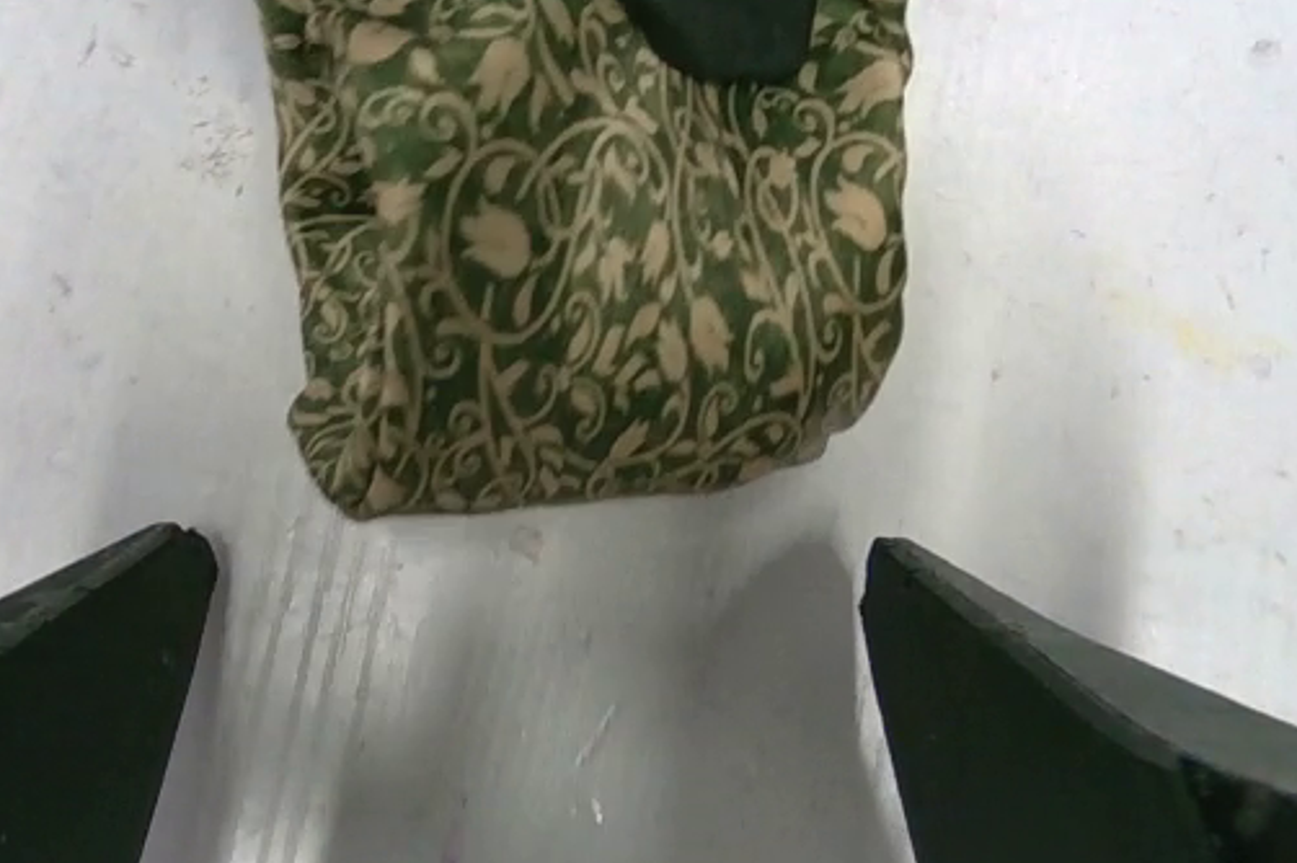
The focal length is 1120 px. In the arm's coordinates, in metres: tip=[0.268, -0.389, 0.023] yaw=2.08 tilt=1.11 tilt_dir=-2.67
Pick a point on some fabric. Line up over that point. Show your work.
Fabric: pixel (600, 254)
Going straight down, the gripper lands at: (527, 564)
Offset right in the picture ≈ 0.006 m
Offset up in the picture ≈ 0.024 m
Picture right, in the arm's axes = (cos(yaw), sin(yaw)) = (cos(2.08), sin(2.08)) = (-0.487, 0.873)
Picture up, in the arm's axes = (-sin(yaw), cos(yaw)) = (-0.873, -0.487)
Move = offset right × picture right + offset up × picture up = 0.006 × (-0.487, 0.873) + 0.024 × (-0.873, -0.487) = (-0.024, -0.006) m
Goal = tip + move = (0.268, -0.389) + (-0.024, -0.006) = (0.244, -0.395) m
Length of the move = √((-0.024)² + (-0.006)²) = 0.025 m
Already lined up (within 0.02 m)? 0.025 ≥ 0.02, so no
